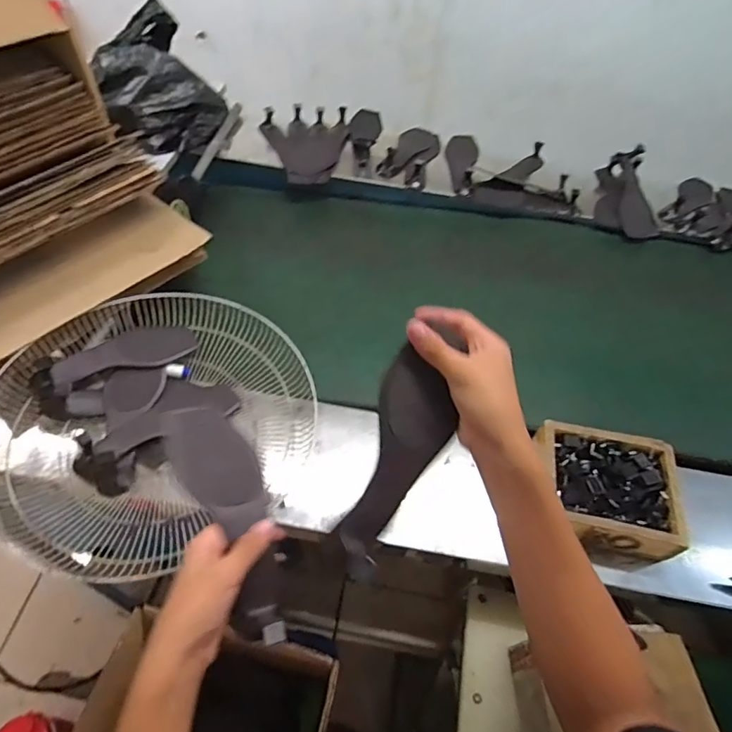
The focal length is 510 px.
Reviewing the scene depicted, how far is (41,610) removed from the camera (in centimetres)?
123.3

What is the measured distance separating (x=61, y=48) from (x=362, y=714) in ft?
4.85

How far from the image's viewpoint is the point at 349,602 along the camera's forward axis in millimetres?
1333

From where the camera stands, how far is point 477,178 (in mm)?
1138

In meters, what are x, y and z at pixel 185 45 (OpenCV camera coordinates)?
(-0.646, -1.148, 1.819)

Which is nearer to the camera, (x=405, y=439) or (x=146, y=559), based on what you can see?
(x=405, y=439)

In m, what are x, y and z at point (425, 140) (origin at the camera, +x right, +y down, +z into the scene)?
(0.142, -0.544, 1.235)

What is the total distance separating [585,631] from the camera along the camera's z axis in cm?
38.7

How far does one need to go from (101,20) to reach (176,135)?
111.6cm

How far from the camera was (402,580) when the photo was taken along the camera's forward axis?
132.7cm

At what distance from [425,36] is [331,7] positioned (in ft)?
1.08

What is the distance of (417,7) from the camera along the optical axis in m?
1.65

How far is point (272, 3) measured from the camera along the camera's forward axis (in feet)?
5.64

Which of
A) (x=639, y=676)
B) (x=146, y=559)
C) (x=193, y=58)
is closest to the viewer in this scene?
(x=639, y=676)

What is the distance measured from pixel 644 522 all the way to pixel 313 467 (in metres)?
0.44

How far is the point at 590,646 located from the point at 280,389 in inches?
20.36

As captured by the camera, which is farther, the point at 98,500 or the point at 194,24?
the point at 194,24

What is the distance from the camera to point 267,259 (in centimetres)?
102.3

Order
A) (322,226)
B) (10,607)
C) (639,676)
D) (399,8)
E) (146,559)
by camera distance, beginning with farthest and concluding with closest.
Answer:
(399,8)
(10,607)
(322,226)
(146,559)
(639,676)

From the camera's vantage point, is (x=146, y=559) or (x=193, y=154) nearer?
(x=146, y=559)

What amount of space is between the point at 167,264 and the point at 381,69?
1.34 metres

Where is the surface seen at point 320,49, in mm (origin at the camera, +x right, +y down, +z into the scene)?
(-159, -1109, 1788)

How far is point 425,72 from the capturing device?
1.84 metres
